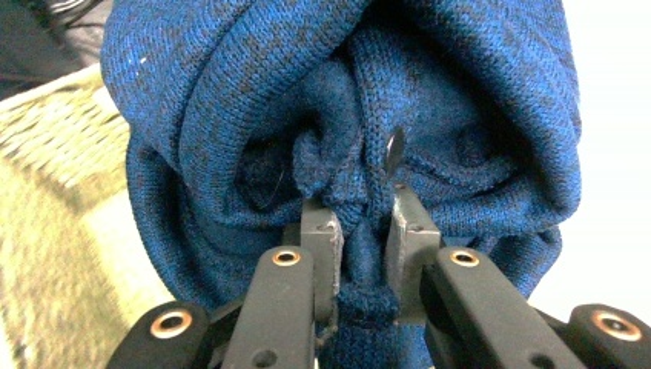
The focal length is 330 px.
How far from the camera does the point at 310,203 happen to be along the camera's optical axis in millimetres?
89

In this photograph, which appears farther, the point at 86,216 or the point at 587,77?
the point at 587,77

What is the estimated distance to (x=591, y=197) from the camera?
13.71 inches

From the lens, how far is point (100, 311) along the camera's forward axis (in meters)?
0.268

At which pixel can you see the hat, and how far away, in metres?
(338, 139), 0.085 metres

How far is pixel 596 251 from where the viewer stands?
0.325 meters

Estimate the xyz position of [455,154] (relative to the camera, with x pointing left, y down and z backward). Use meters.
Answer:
(-0.038, -0.009, -0.098)

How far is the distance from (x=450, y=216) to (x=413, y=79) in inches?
1.65

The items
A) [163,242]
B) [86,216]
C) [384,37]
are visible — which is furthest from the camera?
[86,216]

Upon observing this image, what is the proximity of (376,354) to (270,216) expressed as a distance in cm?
4.6

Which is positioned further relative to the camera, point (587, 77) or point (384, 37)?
point (587, 77)

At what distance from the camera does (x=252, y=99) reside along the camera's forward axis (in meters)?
0.074

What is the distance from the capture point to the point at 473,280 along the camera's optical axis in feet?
0.210

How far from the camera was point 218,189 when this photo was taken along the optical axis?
8.7 cm

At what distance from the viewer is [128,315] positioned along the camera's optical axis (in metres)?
0.290

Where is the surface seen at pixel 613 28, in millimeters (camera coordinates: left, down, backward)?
(-380, -206, -438)

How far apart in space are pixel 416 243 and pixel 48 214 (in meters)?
0.327

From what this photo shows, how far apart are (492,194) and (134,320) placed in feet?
1.021
